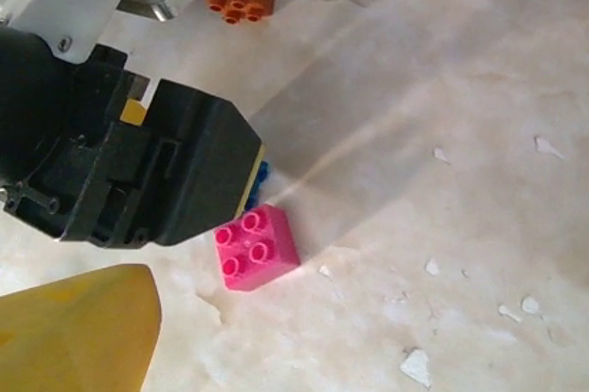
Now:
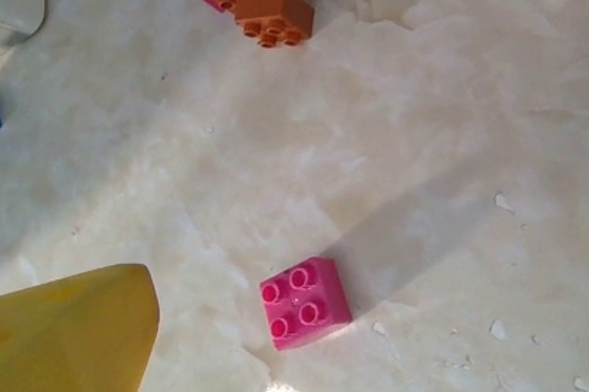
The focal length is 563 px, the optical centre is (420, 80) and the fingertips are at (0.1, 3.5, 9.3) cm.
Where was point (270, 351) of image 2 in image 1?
[221, 294]
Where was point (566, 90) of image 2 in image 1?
[500, 56]
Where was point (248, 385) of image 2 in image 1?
[200, 329]
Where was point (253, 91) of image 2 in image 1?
[216, 62]
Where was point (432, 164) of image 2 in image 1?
[379, 123]
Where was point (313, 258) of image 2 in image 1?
[265, 205]
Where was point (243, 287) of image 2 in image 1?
[199, 240]
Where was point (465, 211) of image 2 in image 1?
[406, 164]
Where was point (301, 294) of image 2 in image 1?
[253, 236]
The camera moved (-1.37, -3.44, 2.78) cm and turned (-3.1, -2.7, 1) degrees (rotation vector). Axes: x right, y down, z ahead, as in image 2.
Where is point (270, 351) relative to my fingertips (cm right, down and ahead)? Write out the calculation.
In image 1: (221, 294)
Lens distortion: small
Without the rotation = (221, 294) rotated by (3.1, 2.7, -1) degrees = (257, 260)
Parallax in y = 260 - 351 = -91 px
Pixels from centre = 260 - 80 = 180 px
Depth = (focal length · move down - pixels from centre · move ahead) / parallax = (563 · (-3.44) - 180 · 2.78) / (-91) = (-1936.72 - 500.4) / (-91) = -2437.12 / (-91) = 26.8 cm
Right of the camera ≈ -7.2 cm
Down from the camera ≈ 13.1 cm
From the fingertips = (right, down, depth) - fingertips = (-7.2, 13.1, 26.8) - (0.1, 3.5, 9.3) = (-7.3, 9.6, 17.5) cm
If I closed now, would that point be between the fingertips? no
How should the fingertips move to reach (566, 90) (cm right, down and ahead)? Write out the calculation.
In image 1: (500, 56)
Lens distortion: small
Without the rotation = (500, 56) rotated by (3.1, 2.7, -1) degrees = (527, 23)
Parallax in y = 23 - 90 = -67 px
Pixels from centre = 23 - 80 = -57 px
Depth = (focal length · move down - pixels from centre · move ahead) / parallax = (563 · (-3.44) - (-57) · 2.78) / (-67) = (-1936.72 - (-158.46)) / (-67) = -1778.26 / (-67) = 26.5 cm
Right of the camera = (x - centre x) · depth / focal length = (566 - 420) · 26.5 / 563 = 6.9 cm
Down from the camera = (y - centre y) · depth / focal length = (90 - 80) · 26.5 / 563 = 0.5 cm
From the fingertips = (right, down, depth) - fingertips = (6.9, 0.5, 26.5) - (0.1, 3.5, 9.3) = (6.8, -3.0, 17.2) cm
If I closed now, would that point be between the fingertips? no
